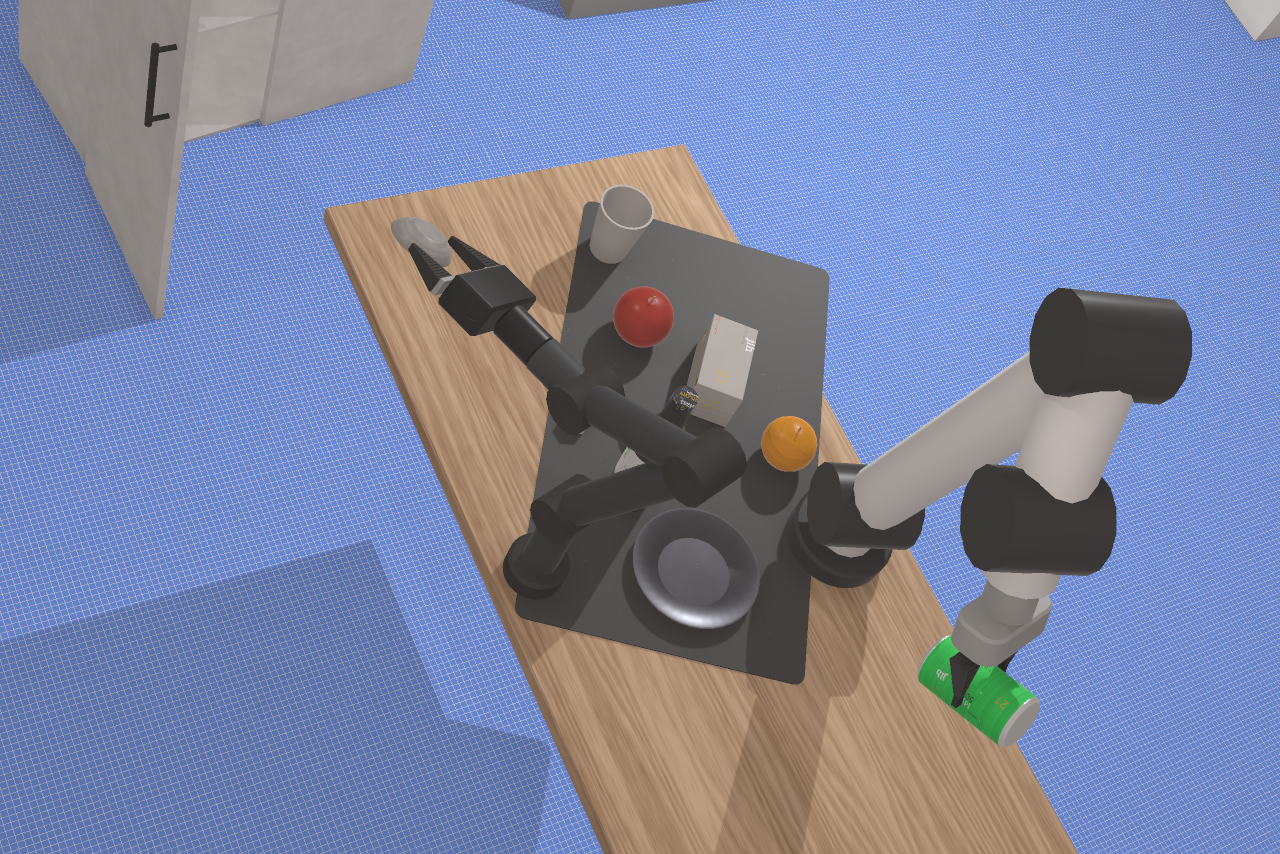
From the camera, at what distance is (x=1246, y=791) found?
2985 millimetres

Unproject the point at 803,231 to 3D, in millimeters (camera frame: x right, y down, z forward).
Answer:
(326, -390, 3361)

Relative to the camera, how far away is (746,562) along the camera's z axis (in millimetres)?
2128

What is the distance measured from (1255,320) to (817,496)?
6.198 feet

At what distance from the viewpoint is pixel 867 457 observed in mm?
3115

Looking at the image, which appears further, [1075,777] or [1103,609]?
[1103,609]

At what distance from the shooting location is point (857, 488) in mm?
2054

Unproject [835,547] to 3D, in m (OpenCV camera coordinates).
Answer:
(0.248, 0.153, 2.142)

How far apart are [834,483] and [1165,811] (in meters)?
1.223

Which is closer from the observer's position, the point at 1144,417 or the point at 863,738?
the point at 863,738

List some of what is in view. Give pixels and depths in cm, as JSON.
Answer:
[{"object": "box", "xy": [721, 368], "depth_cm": 220.4}, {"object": "plate", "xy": [696, 568], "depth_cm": 211.1}]

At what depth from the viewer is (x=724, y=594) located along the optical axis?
210.4cm

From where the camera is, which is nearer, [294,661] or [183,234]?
[294,661]

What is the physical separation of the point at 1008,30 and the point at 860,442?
1.284m

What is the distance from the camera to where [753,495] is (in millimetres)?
2200

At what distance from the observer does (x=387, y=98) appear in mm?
3213

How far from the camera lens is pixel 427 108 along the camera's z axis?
3.230 metres

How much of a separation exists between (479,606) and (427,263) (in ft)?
3.376
